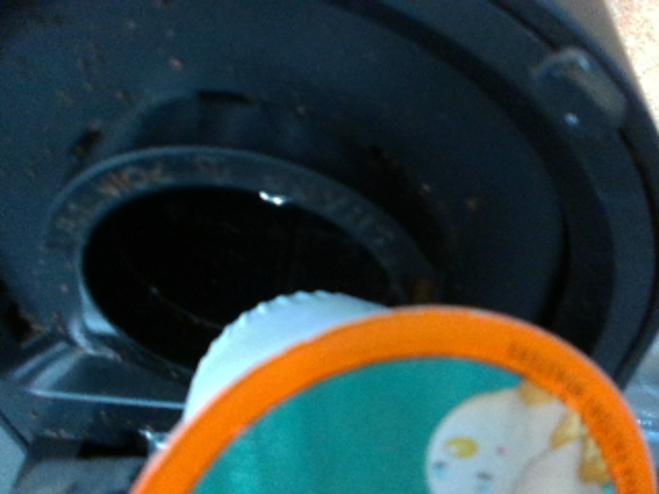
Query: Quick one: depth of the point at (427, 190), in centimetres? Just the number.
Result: 8.5
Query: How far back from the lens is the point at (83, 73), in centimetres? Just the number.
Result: 7.7
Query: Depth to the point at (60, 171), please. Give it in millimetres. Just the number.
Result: 90
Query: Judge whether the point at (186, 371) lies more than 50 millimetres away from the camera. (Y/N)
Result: Y
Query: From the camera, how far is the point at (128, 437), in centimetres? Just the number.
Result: 13.3
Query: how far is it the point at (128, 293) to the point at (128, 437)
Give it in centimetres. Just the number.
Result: 4.3
